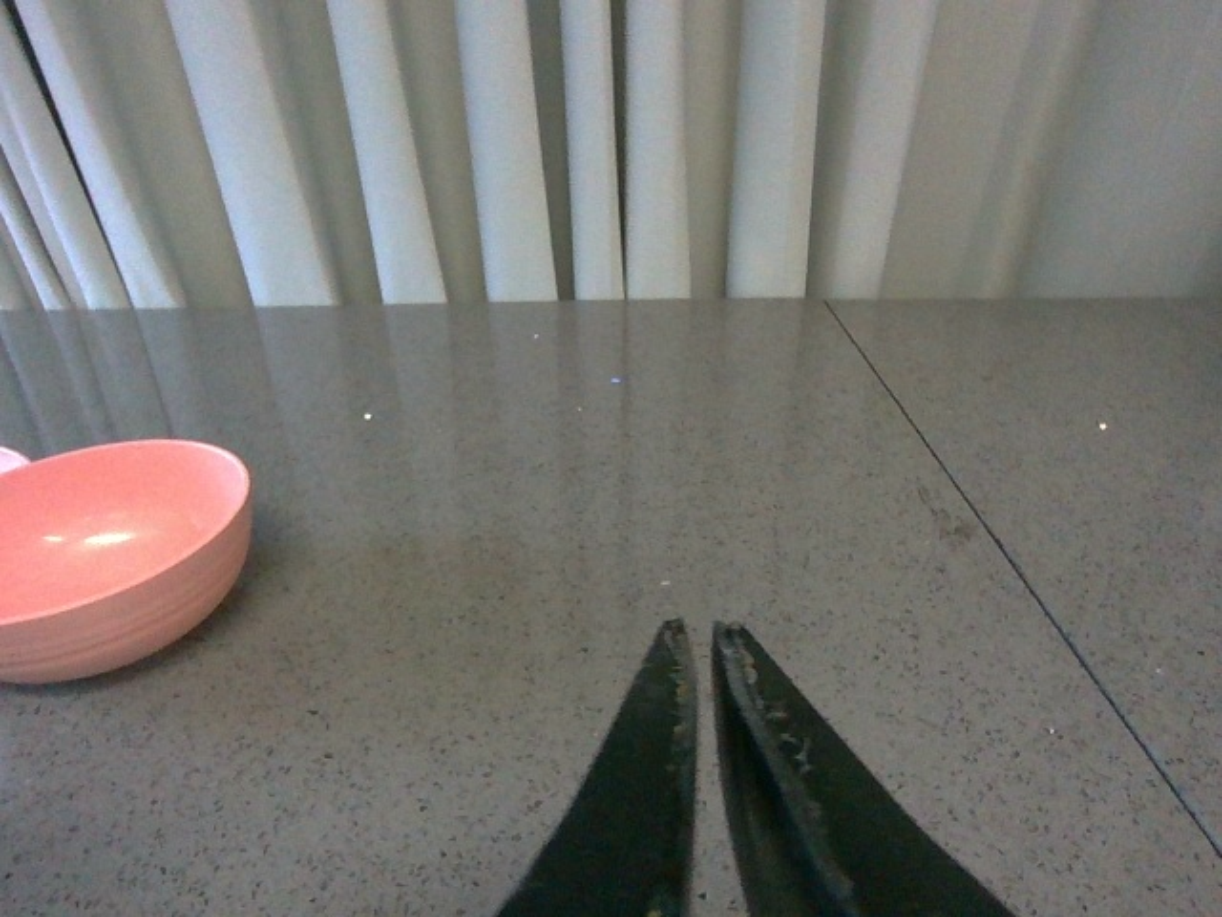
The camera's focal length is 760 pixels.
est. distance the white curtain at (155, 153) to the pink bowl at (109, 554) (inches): 18.9
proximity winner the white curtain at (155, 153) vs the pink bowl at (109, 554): pink bowl
